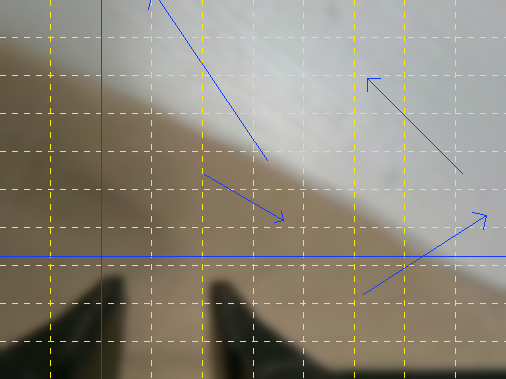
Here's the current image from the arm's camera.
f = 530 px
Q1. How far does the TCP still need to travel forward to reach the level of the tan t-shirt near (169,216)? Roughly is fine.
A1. 0.04 meters ahead.

